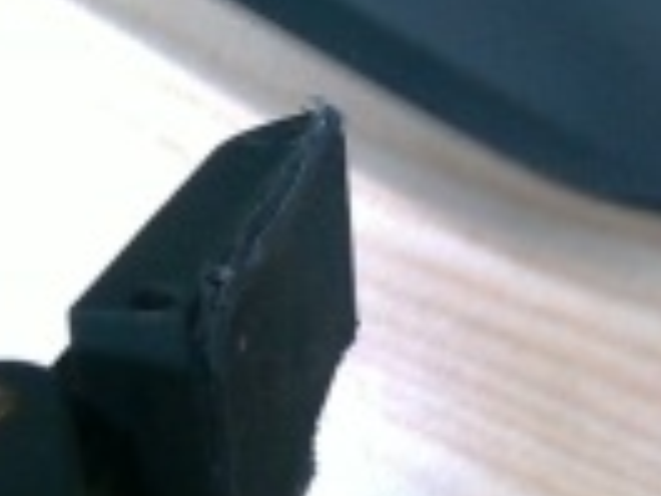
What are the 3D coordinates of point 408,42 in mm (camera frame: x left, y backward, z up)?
(-13, -185, 35)

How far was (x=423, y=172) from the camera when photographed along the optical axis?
187 mm

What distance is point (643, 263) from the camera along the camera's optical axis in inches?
7.11

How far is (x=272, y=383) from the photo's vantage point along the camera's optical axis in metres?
0.09

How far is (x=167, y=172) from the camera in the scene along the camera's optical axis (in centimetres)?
19.6

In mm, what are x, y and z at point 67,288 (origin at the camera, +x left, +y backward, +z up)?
(43, -200, -6)

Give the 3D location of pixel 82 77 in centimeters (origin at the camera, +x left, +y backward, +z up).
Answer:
(4.1, -19.8, 2.9)

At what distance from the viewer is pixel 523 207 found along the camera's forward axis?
0.604 ft

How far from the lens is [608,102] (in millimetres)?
179

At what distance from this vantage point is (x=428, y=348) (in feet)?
0.62

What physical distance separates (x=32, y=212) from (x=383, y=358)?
0.06 meters

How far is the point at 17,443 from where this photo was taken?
7.1 centimetres

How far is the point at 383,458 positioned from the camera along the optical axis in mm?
190

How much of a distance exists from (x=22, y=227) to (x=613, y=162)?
0.10m

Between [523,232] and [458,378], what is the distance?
0.03m
